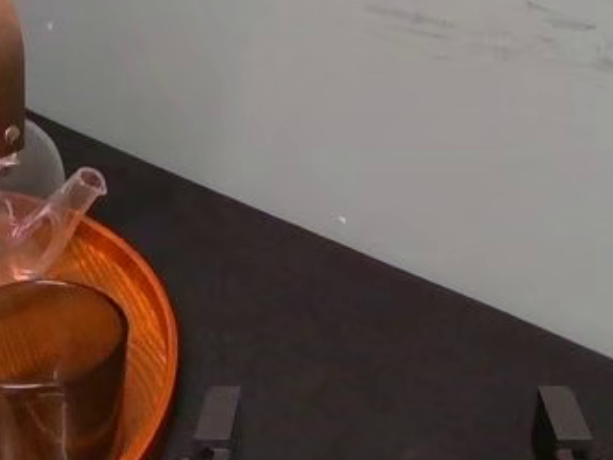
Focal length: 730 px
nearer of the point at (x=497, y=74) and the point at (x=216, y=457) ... the point at (x=216, y=457)
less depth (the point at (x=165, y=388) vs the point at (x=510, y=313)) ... the point at (x=165, y=388)
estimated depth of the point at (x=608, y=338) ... 42.6 cm
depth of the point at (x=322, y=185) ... 50.3 cm
